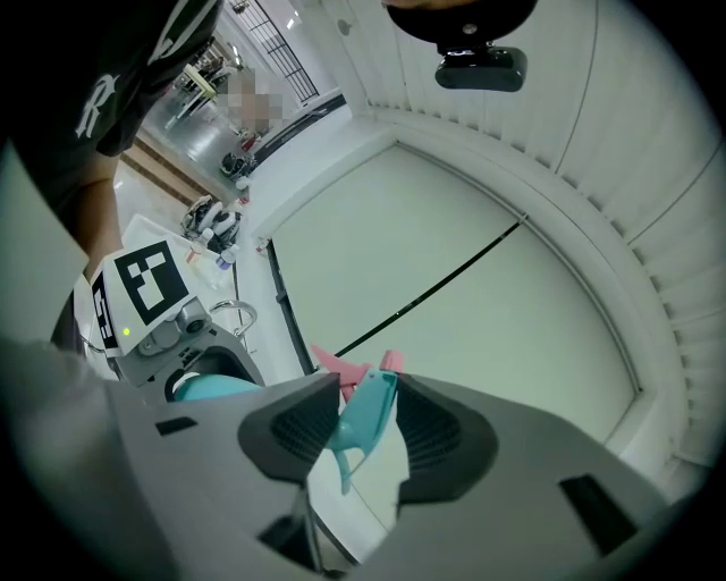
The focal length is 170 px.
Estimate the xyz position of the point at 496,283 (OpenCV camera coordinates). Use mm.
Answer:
(841, -51, 967)

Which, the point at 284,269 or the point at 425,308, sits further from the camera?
the point at 284,269

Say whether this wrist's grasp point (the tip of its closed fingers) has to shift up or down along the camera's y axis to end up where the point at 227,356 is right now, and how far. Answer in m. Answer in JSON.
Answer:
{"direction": "down", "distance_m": 0.025}

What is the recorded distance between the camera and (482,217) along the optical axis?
1.128 meters

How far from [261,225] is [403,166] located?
1841 mm

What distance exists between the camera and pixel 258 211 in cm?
206.4

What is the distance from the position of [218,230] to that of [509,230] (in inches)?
117.57

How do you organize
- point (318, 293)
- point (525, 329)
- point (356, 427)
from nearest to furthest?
point (356, 427) < point (525, 329) < point (318, 293)

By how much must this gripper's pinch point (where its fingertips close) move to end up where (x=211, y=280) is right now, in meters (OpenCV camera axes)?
(-0.706, -0.099, 0.517)

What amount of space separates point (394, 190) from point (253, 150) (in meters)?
4.910

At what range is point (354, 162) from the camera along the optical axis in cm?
182.5

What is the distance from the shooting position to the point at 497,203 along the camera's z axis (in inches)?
43.78

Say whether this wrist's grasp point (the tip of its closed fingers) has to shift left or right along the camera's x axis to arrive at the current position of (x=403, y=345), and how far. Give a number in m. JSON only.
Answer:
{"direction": "right", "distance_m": 0.236}

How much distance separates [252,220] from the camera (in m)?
2.038

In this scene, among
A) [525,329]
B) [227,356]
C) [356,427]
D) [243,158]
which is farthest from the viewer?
[243,158]

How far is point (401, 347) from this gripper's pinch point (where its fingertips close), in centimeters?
102.8

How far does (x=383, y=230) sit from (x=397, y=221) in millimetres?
140

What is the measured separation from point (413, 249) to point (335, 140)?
2194 millimetres

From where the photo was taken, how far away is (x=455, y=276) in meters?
1.083

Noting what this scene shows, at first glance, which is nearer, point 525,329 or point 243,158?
point 525,329

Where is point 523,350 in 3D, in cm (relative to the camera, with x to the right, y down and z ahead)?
(93.6, 35.6, 78.7)

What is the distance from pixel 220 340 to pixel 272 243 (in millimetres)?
2178

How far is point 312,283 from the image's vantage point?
1.495 meters

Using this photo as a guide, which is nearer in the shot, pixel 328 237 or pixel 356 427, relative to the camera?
pixel 356 427

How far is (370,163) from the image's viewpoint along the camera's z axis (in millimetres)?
1793

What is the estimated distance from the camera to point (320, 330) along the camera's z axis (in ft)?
4.316

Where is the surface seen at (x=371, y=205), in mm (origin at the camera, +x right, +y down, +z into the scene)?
(38, -817, 1547)
